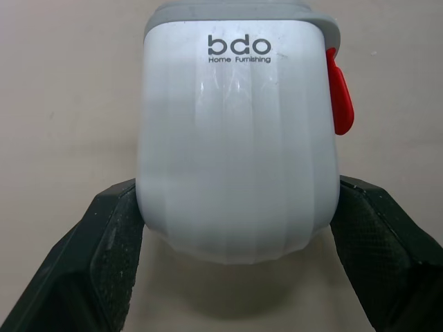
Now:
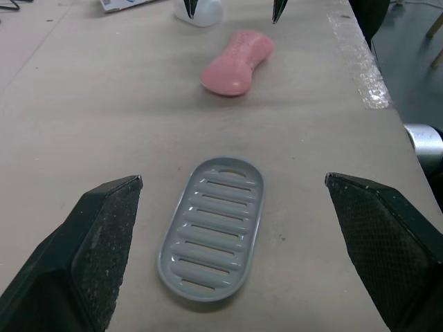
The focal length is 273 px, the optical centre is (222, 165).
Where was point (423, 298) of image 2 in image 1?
on the gripper
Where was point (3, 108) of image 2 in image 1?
out of view
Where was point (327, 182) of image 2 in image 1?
on the gripper
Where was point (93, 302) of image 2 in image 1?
on the gripper
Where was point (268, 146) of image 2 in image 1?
hidden
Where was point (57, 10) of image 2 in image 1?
out of view
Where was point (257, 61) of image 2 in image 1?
out of view
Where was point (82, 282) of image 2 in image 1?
on the gripper
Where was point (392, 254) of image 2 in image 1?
on the gripper
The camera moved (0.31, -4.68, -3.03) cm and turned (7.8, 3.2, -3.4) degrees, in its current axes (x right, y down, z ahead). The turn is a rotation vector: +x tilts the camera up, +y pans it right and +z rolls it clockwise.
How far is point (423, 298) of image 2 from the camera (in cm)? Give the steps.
Match in image 1: it moves with the camera, so can't triangulate
Depth by eye ≈ 5.8 cm
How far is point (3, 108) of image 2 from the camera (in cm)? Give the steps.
Match in image 1: out of view, so can't triangulate
Depth by eye ≈ 26.7 cm
